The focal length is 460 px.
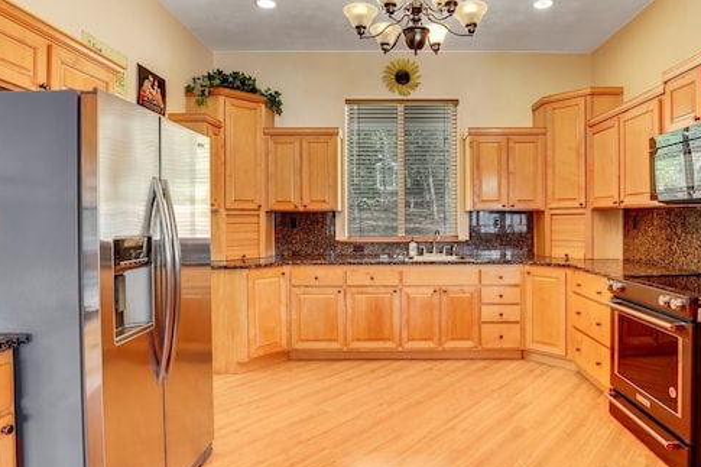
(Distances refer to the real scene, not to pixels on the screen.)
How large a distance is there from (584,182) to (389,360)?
2338mm

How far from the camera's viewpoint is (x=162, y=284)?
2.04 m

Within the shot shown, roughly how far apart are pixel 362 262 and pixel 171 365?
7.27ft

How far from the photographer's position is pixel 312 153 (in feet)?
14.7

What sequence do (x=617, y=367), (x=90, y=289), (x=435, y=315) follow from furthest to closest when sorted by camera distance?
(x=435, y=315)
(x=617, y=367)
(x=90, y=289)

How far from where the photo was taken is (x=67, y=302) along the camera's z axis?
1.67 m

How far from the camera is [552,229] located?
4.22m

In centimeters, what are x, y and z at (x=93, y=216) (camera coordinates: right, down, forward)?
(-87, -6, 166)

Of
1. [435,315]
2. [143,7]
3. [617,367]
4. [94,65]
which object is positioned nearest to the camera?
[94,65]

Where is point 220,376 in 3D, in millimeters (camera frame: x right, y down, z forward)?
(-1051, 1167, 3954)

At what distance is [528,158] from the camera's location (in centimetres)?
428

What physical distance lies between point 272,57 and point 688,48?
12.0 feet

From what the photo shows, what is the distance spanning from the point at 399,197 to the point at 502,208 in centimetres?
105

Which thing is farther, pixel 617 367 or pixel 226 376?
pixel 226 376

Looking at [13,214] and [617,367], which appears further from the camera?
[617,367]

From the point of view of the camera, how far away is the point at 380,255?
4705 mm

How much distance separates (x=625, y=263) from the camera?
11.9 ft

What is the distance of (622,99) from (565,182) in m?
0.86

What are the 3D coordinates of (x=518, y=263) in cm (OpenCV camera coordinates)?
(151, 27, 405)

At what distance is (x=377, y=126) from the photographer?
4.80m

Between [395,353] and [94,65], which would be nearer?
[94,65]

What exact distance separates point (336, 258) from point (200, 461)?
2.36 metres

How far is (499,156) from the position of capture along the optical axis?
4.31m
